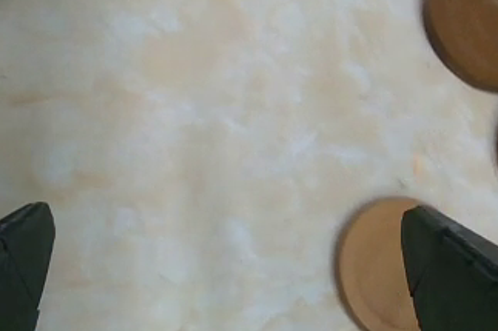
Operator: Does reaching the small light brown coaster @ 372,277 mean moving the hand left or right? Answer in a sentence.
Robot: Relative to the gripper, the small light brown coaster @ 372,277 is on the right.
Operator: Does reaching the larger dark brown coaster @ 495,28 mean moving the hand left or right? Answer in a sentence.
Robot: Relative to the gripper, the larger dark brown coaster @ 495,28 is on the right.
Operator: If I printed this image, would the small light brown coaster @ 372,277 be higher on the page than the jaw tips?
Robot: No.
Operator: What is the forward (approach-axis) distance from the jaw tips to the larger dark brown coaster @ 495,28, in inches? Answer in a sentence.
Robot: In the gripper's forward direction, the gap from the tips to the larger dark brown coaster @ 495,28 measures 10 in.
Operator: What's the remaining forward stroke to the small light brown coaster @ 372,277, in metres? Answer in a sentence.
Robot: Along the tool axis, the small light brown coaster @ 372,277 sits beyond the tool tip by 0.09 m.
